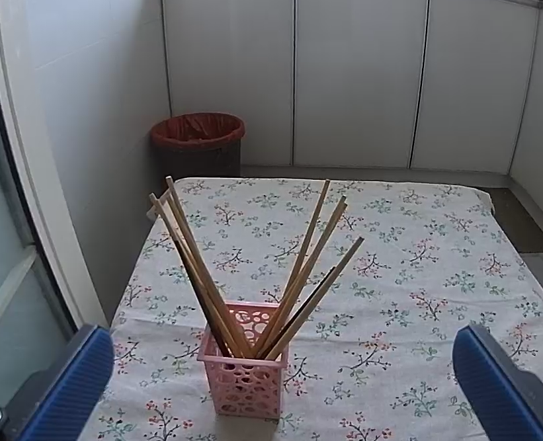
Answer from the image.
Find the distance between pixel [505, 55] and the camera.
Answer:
Around 1083 mm.
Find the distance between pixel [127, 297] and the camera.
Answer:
Around 523 mm.
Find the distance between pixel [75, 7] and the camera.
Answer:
Around 616 mm.
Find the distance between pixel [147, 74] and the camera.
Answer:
Around 1040 mm.
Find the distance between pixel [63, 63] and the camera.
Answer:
Around 613 mm.
